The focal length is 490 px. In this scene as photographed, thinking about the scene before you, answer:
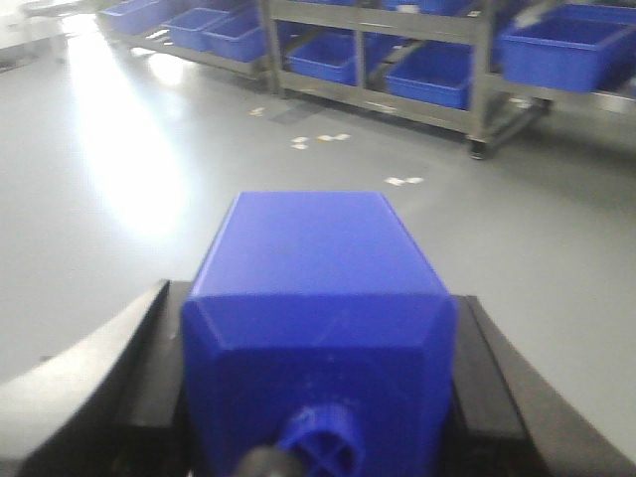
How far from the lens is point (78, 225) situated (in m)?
2.05

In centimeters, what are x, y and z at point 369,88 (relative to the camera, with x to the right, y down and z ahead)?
(31.9, -64.6, 250.9)

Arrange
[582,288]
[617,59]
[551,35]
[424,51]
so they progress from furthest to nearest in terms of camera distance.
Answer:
1. [424,51]
2. [551,35]
3. [617,59]
4. [582,288]

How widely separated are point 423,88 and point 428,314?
2.28 meters

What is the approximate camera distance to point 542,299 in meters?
1.48

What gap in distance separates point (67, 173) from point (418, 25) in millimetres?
1807

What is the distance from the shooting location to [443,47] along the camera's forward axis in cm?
239.6

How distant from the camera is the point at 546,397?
8.0 cm

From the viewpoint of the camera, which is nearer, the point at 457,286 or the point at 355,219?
the point at 355,219

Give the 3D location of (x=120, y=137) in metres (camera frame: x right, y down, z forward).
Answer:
(-1.053, -0.443, 2.802)

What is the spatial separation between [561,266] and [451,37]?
39.13 inches

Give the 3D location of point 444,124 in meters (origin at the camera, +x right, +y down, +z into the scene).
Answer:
(0.619, -0.408, 2.210)

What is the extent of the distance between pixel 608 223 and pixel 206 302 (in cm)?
197.2

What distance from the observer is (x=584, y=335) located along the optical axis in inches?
53.26

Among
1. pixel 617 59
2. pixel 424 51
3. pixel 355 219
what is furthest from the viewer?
pixel 424 51

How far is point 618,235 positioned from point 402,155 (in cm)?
93.9

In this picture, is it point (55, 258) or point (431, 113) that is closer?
point (55, 258)

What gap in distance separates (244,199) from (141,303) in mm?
56

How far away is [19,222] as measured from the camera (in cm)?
210.5

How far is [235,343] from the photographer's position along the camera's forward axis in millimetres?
73

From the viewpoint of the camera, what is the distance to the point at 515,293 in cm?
150.8

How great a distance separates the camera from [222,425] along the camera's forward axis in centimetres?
7.7
